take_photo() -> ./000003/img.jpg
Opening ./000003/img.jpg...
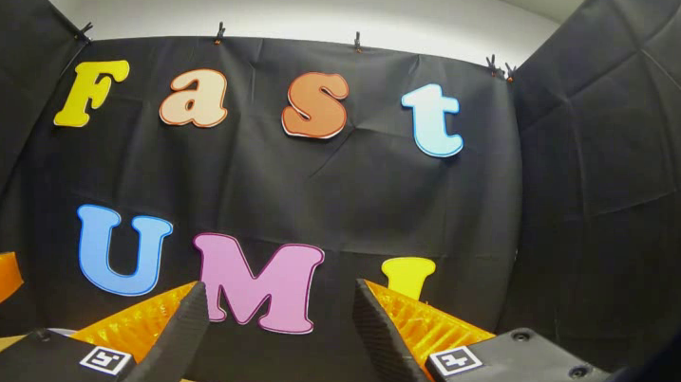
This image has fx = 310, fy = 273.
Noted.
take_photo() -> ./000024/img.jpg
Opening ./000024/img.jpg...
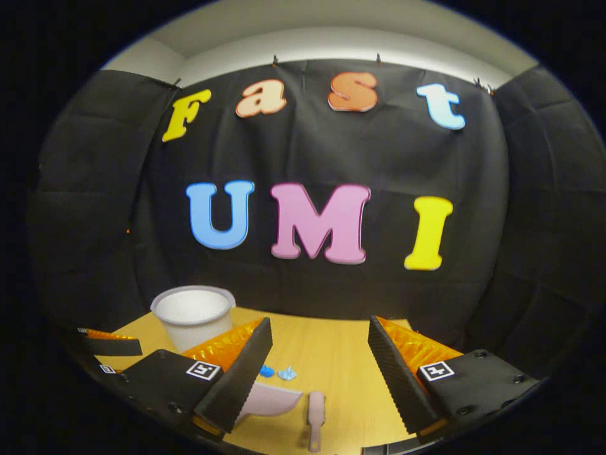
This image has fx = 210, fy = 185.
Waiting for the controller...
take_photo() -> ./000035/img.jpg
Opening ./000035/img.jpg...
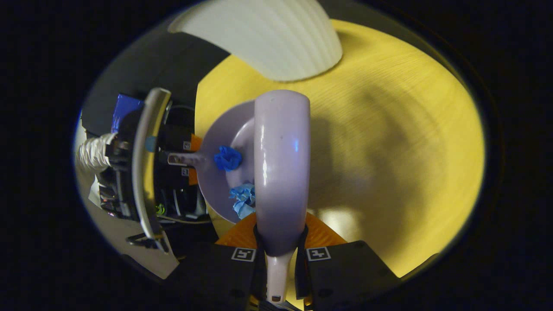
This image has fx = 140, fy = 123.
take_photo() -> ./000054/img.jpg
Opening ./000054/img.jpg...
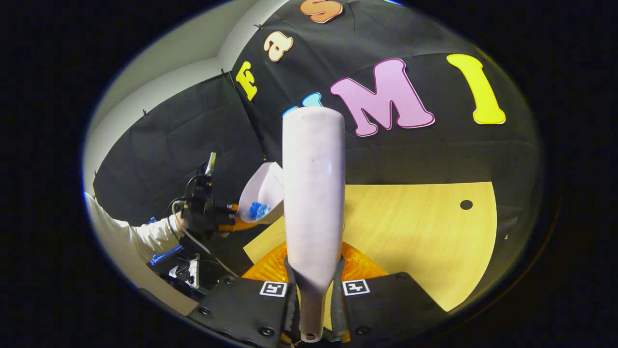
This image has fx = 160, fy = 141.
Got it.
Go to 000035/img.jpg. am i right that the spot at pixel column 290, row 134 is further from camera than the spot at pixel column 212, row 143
No.
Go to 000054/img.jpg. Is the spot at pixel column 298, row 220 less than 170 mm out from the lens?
Yes.
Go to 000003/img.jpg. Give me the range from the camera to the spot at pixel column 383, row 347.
105 mm.
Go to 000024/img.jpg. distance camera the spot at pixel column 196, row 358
74 mm.
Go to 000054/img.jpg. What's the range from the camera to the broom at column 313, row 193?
84 mm.
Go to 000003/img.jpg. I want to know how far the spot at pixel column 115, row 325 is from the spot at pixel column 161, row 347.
25 mm.
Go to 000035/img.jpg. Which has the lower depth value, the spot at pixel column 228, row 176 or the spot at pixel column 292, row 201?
The spot at pixel column 292, row 201.
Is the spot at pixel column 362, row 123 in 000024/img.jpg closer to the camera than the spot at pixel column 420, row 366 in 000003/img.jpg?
No.
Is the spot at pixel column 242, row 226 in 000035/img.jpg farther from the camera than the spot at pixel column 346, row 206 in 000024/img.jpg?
No.
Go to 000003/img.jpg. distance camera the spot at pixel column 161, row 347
76 mm.
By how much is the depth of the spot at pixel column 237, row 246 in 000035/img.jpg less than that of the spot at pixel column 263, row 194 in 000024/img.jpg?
760 mm.
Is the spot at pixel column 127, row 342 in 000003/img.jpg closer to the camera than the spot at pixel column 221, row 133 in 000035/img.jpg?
Yes.
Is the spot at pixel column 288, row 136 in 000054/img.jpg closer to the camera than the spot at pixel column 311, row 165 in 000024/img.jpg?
Yes.
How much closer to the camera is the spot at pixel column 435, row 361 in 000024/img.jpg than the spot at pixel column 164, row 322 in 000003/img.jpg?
31 mm.
